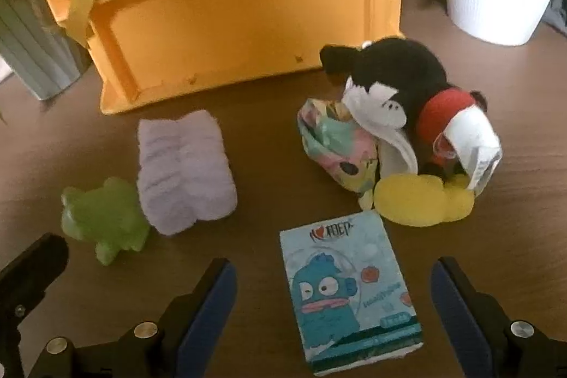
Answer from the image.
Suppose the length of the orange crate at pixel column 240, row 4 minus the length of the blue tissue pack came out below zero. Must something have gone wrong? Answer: yes
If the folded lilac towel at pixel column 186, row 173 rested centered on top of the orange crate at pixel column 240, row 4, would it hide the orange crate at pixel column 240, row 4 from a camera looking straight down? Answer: no
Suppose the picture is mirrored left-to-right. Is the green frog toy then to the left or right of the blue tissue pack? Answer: right
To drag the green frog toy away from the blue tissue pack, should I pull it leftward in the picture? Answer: yes
